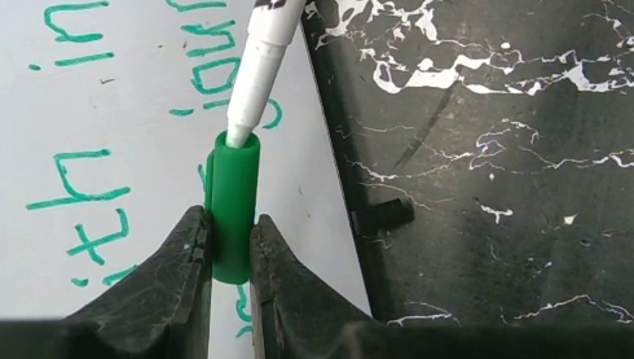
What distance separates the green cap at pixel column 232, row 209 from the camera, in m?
It's roughly 0.133 m from the lens.
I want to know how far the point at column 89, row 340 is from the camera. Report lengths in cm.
Around 3.7 cm.
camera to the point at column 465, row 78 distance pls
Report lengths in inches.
Close to 12.9 in.
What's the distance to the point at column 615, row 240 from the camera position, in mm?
Somewhere near 301 mm.
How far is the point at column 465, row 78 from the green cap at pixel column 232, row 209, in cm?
Estimated: 22.8 cm.
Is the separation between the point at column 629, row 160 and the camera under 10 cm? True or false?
false
